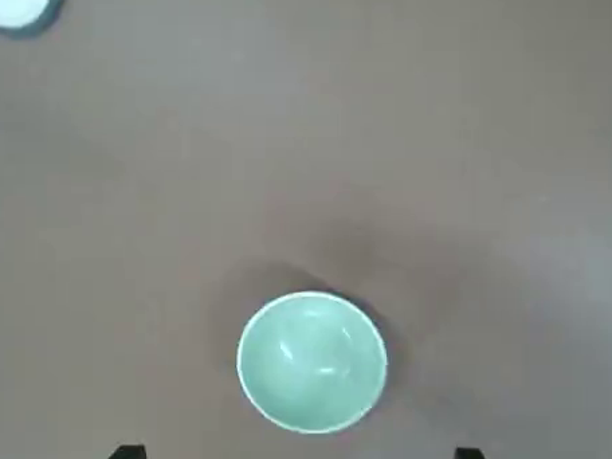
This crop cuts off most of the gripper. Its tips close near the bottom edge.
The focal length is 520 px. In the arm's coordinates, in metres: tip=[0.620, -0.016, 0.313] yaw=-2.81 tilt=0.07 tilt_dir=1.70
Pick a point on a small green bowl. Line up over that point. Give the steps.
Small green bowl: pixel (312, 359)
Spot straight below the gripper: (332, 275)
Error right in the image ≈ -0.018 m
Error up in the image ≈ -0.074 m
Image right, in the arm's axes = (cos(yaw), sin(yaw)) = (cos(-2.81), sin(-2.81)) = (-0.946, -0.326)
Image up, in the arm's axes = (-sin(yaw), cos(yaw)) = (0.326, -0.946)
Move = error right · image right + error up · image up = -0.018 · (-0.946, -0.326) + (-0.074) · (0.326, -0.946) = (-0.007, 0.076) m
New position = tip + move = (0.620, -0.016) + (-0.007, 0.076) = (0.613, 0.060) m
Length of the move = √((-0.007)² + 0.076²) = 0.076 m
Lined up already (within 0.02 m)? 0.076 ≥ 0.02, so no
